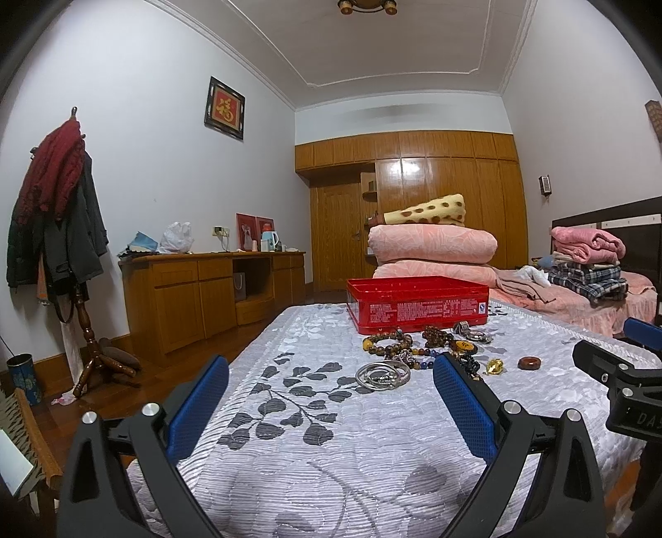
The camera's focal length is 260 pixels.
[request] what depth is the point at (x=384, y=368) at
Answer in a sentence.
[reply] Along the camera's viewing axis, the point at (x=384, y=368) is 0.9ft out.
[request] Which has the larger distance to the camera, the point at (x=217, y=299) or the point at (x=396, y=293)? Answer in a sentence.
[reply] As for the point at (x=217, y=299) and the point at (x=396, y=293), the farther away is the point at (x=217, y=299).
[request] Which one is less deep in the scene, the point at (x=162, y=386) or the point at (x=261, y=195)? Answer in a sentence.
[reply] Of the point at (x=162, y=386) and the point at (x=261, y=195), the shallower in depth is the point at (x=162, y=386).
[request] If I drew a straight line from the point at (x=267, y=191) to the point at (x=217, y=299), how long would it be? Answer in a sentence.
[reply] The direct distance between the point at (x=267, y=191) and the point at (x=217, y=299) works out to 6.3ft.
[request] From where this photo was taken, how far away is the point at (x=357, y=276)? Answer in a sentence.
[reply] In this image, the depth of the point at (x=357, y=276) is roughly 13.7ft.
